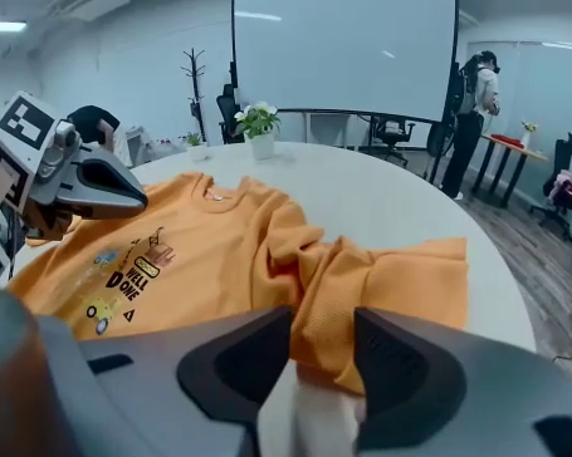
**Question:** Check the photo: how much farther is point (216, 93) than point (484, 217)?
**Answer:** 3.8 ft

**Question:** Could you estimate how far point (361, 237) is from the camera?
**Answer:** 0.7 ft

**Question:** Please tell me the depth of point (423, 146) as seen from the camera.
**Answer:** 9.9 ft

